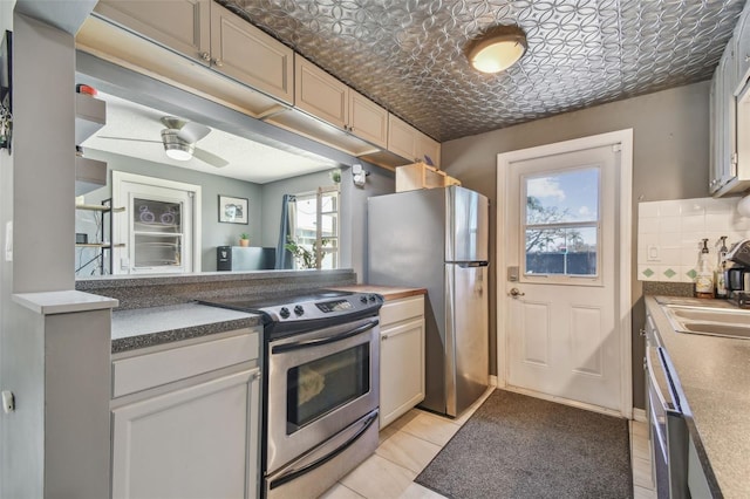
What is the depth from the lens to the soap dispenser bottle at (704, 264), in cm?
211.9
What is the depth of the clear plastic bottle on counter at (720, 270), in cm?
207.6
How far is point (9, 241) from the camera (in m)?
1.15
